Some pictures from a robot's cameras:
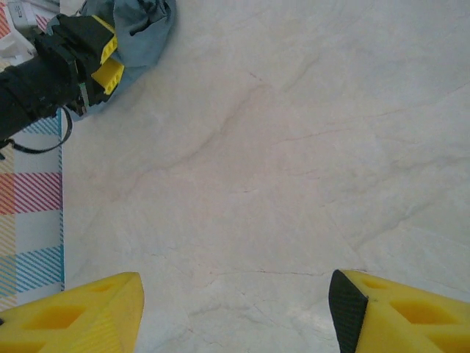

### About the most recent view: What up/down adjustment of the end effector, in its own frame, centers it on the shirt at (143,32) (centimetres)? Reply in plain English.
In the tool frame, the up-or-down offset from the tool line to the shirt at (143,32) is 7.7 cm up.

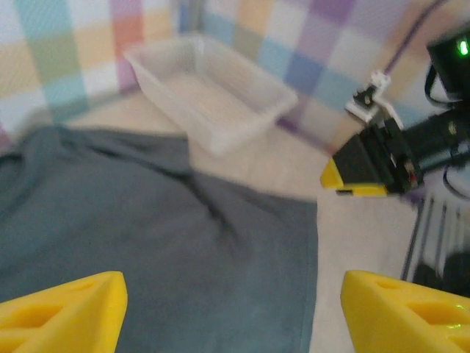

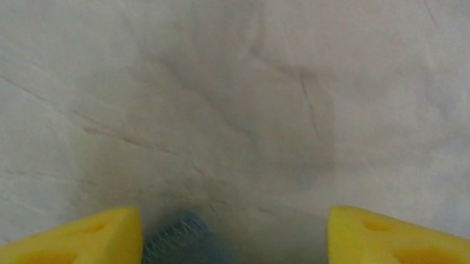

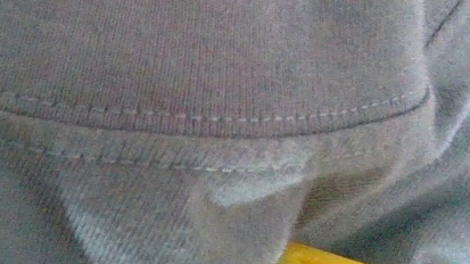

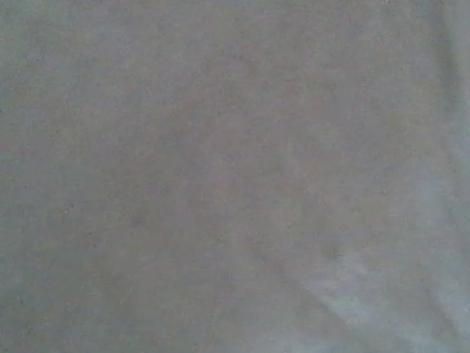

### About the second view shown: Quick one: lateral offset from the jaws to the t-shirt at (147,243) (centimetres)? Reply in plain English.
The left-right offset of the t-shirt at (147,243) with respect to the end effector is 14.3 cm left.

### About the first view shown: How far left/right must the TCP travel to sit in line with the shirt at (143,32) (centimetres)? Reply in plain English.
The lateral move that lines the hand up with the shirt at (143,32) is 11.2 cm left.

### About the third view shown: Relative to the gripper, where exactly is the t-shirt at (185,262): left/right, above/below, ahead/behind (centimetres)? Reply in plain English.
My fingers reach the t-shirt at (185,262) once I move 1.4 cm left, 1.6 cm down and 0.1 cm forward.

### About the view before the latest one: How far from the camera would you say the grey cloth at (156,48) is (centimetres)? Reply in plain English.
The depth of the grey cloth at (156,48) is 6.9 cm.

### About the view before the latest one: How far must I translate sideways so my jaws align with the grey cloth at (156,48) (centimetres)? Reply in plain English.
The off-center distance of the grey cloth at (156,48) from the gripper centerline is 0.5 cm left.

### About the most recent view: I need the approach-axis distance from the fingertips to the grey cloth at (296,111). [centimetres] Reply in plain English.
The remaining forward travel before the fingers are even with the grey cloth at (296,111) is 18.1 cm.

